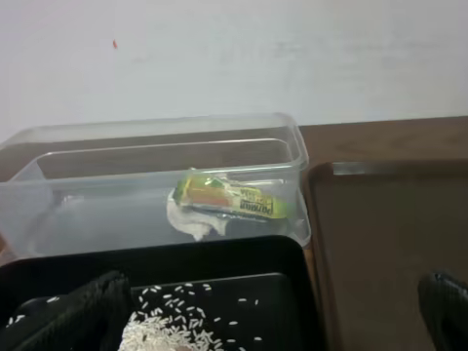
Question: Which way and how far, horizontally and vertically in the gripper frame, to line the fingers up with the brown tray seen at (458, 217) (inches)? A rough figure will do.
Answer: right: 9; down: 5

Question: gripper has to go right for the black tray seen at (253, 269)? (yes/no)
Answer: no

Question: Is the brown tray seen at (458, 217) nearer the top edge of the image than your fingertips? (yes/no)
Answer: yes

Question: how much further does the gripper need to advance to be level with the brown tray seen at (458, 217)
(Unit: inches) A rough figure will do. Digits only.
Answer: 9

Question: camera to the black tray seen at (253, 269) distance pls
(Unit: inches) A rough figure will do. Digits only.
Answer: 12

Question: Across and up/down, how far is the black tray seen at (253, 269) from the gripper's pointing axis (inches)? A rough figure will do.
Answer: left: 1; down: 6

